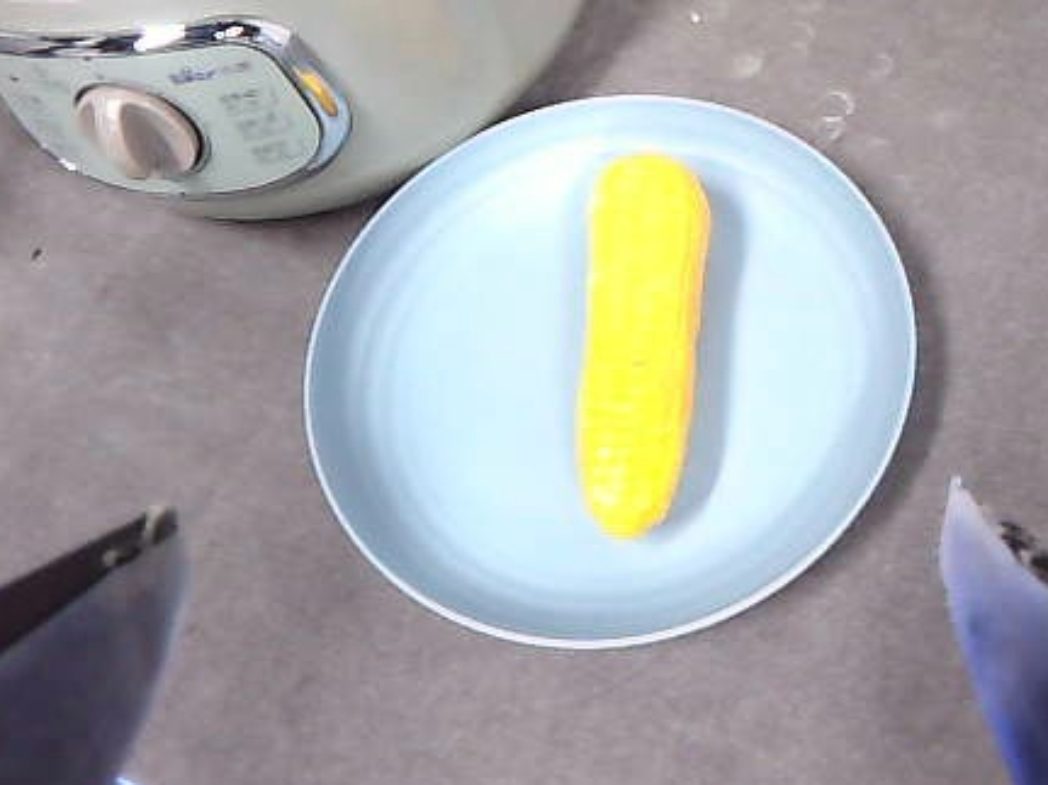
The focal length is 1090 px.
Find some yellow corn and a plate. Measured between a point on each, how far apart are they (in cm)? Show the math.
Yellow corn: pixel (648, 227), depth ~ 35.6 cm
Plate: pixel (443, 365), depth ~ 38.4 cm
Offset in the image plane ~ 8.4 cm
Depth offset = 38.4 - 35.6 = 2.8 cm
Total distance = sqrt(offset in the image plane**2 + depth offset**2) = sqrt(8.4**2 + 2.8**2) = 8.9 cm
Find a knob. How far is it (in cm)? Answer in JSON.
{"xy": [142, 134], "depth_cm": 35.4}
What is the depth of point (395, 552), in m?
0.340
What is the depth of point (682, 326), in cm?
34.6
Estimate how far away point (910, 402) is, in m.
0.348
